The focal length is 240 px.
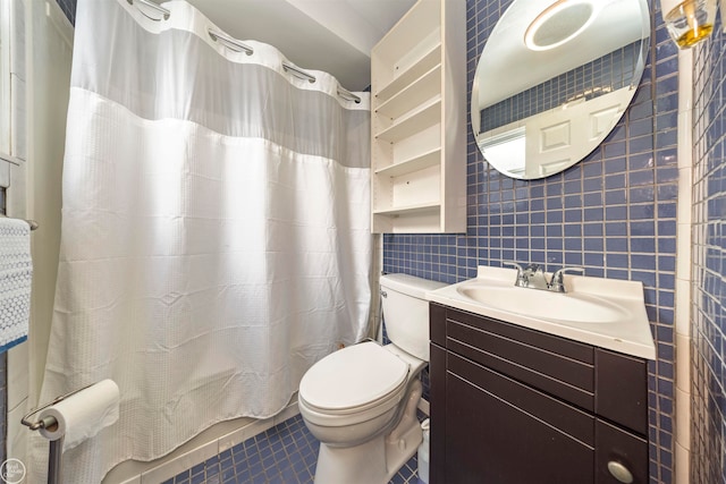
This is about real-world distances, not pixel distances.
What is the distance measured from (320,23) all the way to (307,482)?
2.22 m

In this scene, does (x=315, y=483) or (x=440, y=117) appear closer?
(x=315, y=483)

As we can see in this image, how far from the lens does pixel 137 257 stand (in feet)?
3.22

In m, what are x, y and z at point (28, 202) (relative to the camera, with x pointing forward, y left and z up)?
(0.75, 1.03, 0.12)

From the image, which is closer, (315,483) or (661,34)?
(661,34)

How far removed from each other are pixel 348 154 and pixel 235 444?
1.76 metres

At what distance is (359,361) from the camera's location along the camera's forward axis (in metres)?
1.14

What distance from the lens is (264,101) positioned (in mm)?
1237

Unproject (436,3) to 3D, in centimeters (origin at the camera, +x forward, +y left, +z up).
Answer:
(116, -35, 114)

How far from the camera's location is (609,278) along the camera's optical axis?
0.82 m

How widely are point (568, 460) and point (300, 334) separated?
1.20 m

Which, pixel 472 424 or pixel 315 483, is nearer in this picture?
pixel 472 424

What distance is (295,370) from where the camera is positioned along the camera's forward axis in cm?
140

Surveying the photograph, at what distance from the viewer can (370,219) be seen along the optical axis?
5.35 ft

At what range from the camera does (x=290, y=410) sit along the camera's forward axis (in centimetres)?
142

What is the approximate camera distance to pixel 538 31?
3.23 ft

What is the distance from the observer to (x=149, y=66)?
1.02m

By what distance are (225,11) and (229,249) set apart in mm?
1202

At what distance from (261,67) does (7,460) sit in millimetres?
1651

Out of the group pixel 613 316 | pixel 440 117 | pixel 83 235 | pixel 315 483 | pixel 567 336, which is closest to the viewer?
pixel 567 336

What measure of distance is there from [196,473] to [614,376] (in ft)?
5.22

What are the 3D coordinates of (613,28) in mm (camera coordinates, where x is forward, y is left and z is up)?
(835, -861, 734)

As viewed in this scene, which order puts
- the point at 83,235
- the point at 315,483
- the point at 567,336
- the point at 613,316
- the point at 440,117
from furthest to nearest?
the point at 440,117
the point at 315,483
the point at 83,235
the point at 613,316
the point at 567,336
